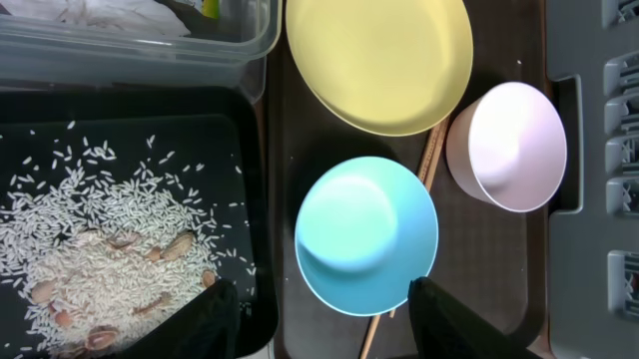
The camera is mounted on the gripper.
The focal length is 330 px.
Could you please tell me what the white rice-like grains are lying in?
The white grains are lying in the black tray on the left.
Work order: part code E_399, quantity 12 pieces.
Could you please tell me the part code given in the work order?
E_399
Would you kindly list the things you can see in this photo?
I can see a black tray of white grains and brown pieces, a clear plastic container, a yellow plate, a light blue bowl, a pale pink cup, thin wooden sticks, a dark brown tray and a grey plastic crate.
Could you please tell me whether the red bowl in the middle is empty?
The bowl is light blue, and it looks empty.
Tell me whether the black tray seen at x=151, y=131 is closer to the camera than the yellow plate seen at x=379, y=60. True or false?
True
